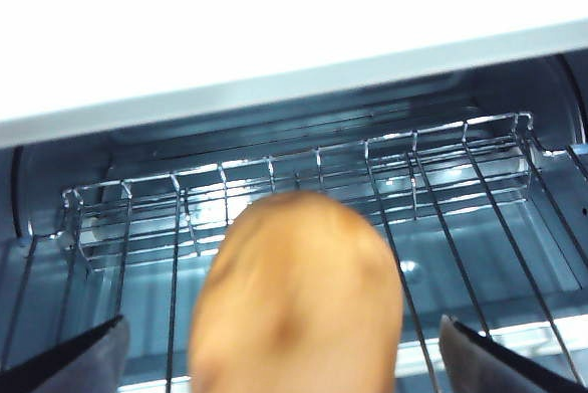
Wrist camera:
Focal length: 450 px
Question: The distance from the gripper fingertips to the brown potato is what? No need to be exact.
Answer: 1 inch

